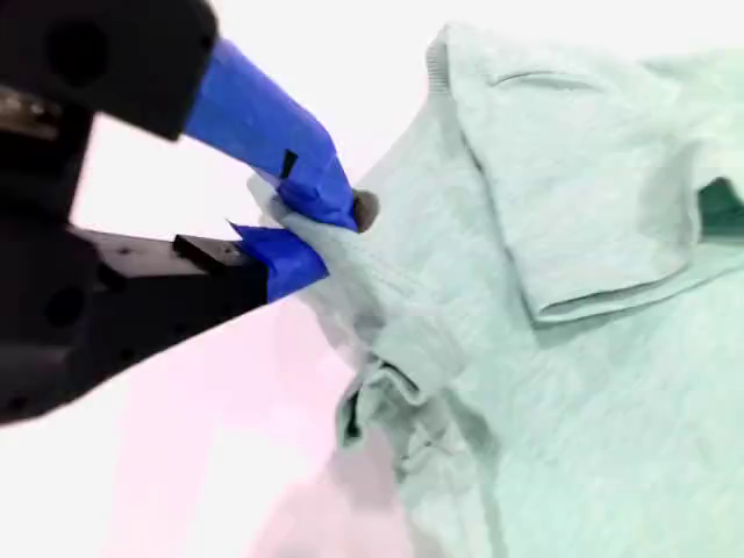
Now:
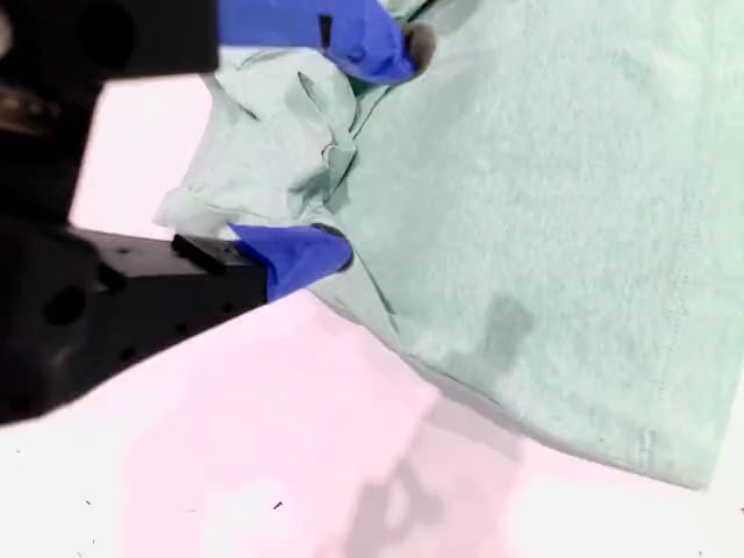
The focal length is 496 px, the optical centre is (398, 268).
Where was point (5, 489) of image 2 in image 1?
[39, 431]
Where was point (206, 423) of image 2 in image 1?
[290, 516]
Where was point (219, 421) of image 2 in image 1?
[309, 529]
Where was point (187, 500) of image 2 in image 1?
out of view
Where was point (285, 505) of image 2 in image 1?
out of view
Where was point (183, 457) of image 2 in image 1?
[246, 537]
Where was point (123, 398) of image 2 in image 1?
[197, 400]
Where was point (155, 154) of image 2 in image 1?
[338, 73]
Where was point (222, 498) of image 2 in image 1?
out of view
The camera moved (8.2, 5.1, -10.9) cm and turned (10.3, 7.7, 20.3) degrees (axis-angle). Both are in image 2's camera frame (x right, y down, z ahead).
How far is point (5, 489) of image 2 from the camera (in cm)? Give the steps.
Same point in image 1: (39, 431)
Lens distortion: too large to triangulate
Depth ~ 33.6 cm
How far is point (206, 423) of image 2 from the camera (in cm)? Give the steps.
Same point in image 1: (290, 516)
Lens distortion: too large to triangulate
Depth ~ 26.9 cm
